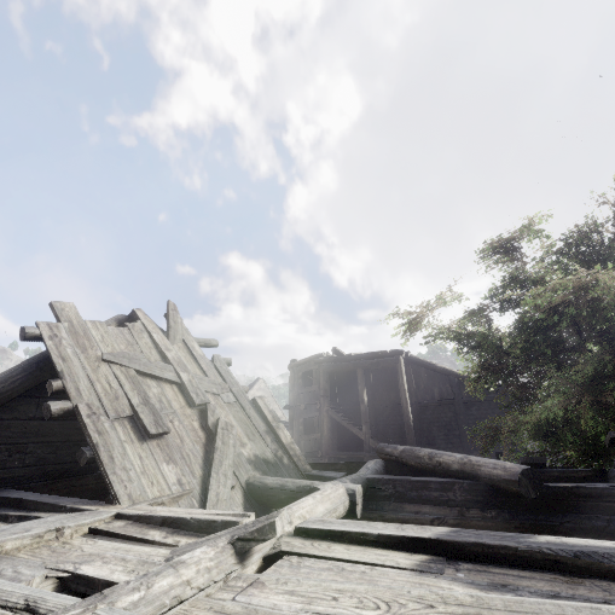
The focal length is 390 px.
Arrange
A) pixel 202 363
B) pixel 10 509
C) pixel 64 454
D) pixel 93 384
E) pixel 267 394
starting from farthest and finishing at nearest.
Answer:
1. pixel 267 394
2. pixel 202 363
3. pixel 64 454
4. pixel 93 384
5. pixel 10 509

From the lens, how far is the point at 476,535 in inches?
118

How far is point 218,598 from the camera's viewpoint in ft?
6.84

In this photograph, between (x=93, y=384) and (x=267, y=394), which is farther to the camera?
(x=267, y=394)

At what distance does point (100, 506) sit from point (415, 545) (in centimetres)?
353

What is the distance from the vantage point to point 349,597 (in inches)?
80.9

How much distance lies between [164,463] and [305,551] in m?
3.17

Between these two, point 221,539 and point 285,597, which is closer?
point 285,597

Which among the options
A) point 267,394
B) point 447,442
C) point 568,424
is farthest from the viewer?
point 267,394

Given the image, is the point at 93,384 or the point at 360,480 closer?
the point at 93,384

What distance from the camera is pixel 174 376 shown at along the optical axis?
22.1ft

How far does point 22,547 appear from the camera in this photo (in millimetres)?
3038

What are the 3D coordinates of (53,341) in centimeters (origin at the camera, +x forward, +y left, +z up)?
(560, 385, -54)

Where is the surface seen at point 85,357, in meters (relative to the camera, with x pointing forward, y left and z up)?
(5.76, 3.46, -0.80)

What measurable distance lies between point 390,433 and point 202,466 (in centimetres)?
1884

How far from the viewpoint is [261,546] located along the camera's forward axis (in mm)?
2914

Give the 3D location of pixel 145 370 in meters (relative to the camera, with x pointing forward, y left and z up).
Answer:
(6.34, 2.76, -1.10)

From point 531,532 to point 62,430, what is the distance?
7713mm

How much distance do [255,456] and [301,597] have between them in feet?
15.6

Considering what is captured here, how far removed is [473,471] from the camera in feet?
21.5

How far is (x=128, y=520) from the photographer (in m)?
3.88

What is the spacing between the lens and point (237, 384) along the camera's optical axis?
26.2 feet

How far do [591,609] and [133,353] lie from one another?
6383 mm
